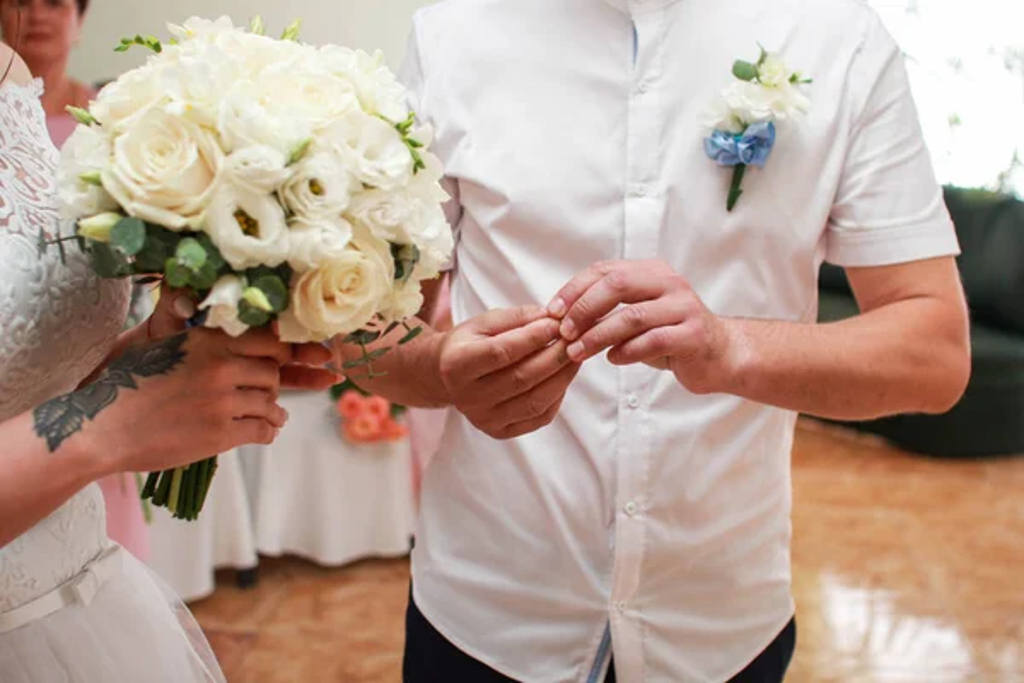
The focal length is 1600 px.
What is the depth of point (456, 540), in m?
1.505
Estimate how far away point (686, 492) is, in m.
1.458
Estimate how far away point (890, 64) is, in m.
1.459
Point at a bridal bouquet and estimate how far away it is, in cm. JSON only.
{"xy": [260, 192], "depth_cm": 113.9}
